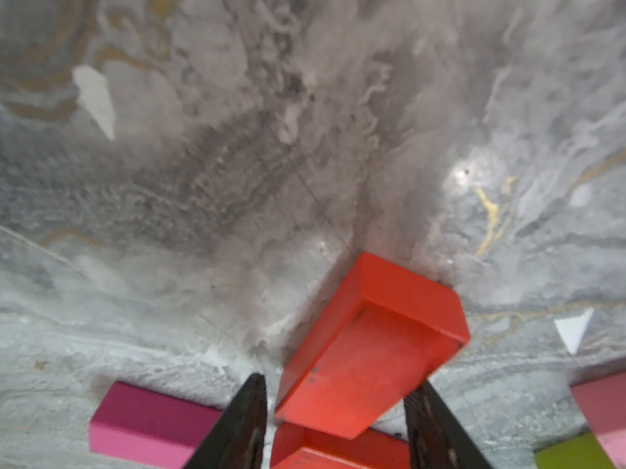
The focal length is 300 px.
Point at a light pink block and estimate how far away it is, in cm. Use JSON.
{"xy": [148, 427], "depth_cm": 11.2}
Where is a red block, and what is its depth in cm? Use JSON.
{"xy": [389, 329], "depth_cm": 7.0}
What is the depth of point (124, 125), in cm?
6.1
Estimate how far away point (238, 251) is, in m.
0.078
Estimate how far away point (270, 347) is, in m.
0.100
